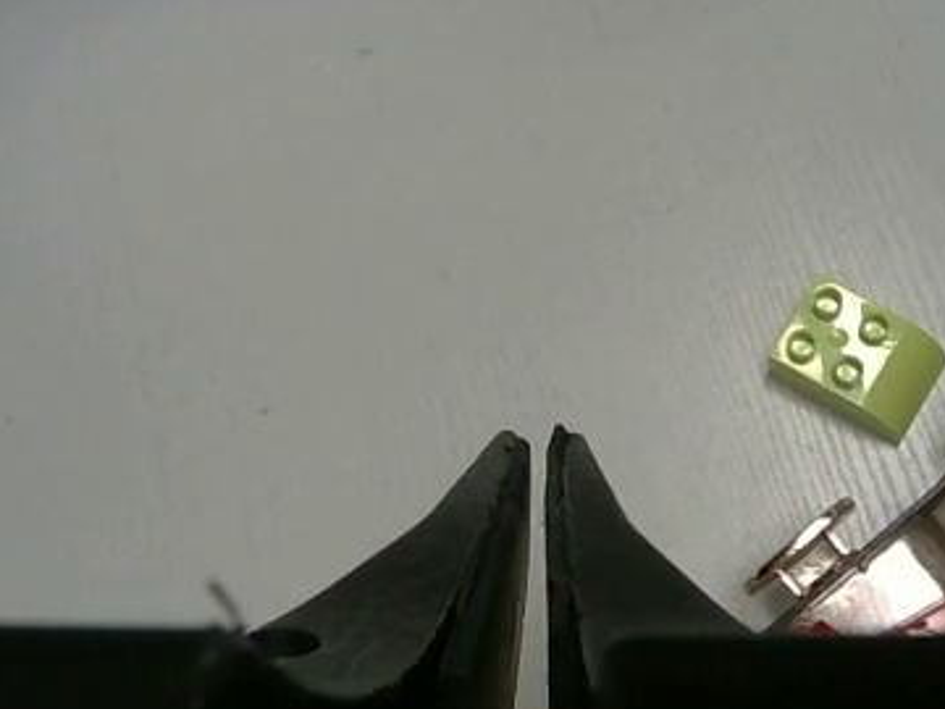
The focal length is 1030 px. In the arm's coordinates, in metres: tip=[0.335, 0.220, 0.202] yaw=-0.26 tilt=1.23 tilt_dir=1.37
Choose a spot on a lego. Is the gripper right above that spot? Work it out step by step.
Lego: pixel (849, 353)
Spot straight below the gripper: (645, 590)
Offset right in the picture ≈ 0.065 m
Offset up in the picture ≈ 0.068 m
Picture right, in the arm's axes = (cos(yaw), sin(yaw)) = (cos(-0.26), sin(-0.26)) = (0.966, -0.257)
Picture up, in the arm's axes = (-sin(yaw), cos(yaw)) = (0.257, 0.966)
Move = offset right * picture right + offset up * picture up = 0.065 * (0.966, -0.257) + 0.068 * (0.257, 0.966) = (0.080, 0.049) m
New position = tip + move = (0.335, 0.220) + (0.080, 0.049) = (0.415, 0.269) m
Distance to move = sqrt(0.080^2 + 0.049^2) = 0.094 m
Lined up (within 0.02 m)? 0.094 >= 0.02, so no
